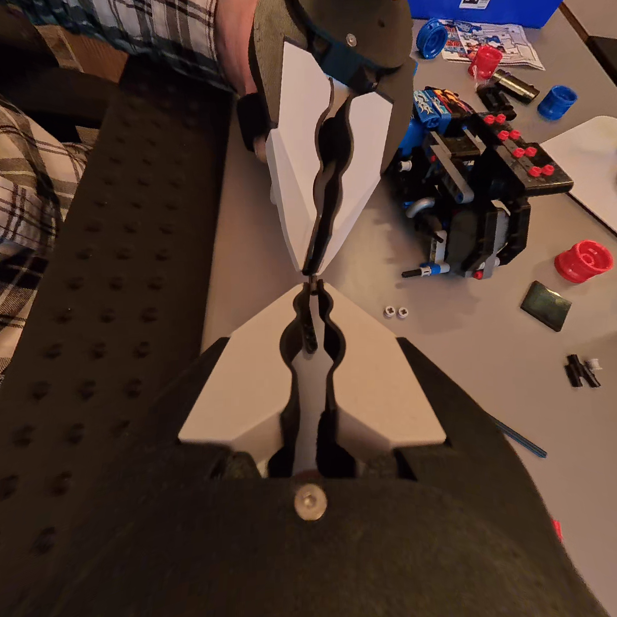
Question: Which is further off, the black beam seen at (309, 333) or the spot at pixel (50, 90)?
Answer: The spot at pixel (50, 90) is farther.

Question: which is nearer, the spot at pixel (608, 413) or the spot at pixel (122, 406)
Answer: Should be the spot at pixel (122, 406).

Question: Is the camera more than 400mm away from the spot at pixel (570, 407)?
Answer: No

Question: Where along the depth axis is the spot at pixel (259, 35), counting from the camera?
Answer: Somewhere near 123mm.

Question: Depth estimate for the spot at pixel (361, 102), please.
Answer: It's 144mm away.

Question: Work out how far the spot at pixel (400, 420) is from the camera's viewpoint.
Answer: Close to 67mm.

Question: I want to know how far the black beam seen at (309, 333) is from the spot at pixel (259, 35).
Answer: ~154mm

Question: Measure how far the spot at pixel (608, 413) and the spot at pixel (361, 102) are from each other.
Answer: Roughly 261mm in a straight line.

